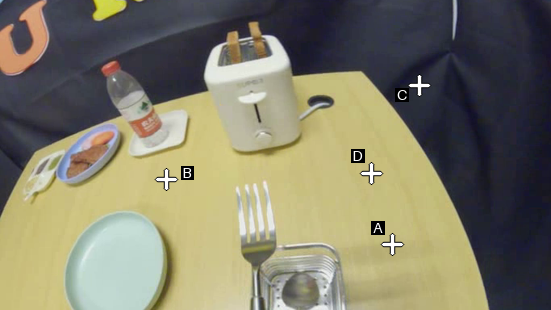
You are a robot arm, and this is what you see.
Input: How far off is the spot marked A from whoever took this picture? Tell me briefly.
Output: Roughly 29.5cm.
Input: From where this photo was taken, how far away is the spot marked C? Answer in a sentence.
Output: The spot marked C sits about 78.1cm away.
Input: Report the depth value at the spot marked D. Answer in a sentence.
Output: I'd estimate 39.5cm.
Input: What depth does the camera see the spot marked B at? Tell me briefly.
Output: Maybe 45.0cm.
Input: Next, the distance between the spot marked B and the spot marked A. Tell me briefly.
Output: Best guess: 39.7cm.
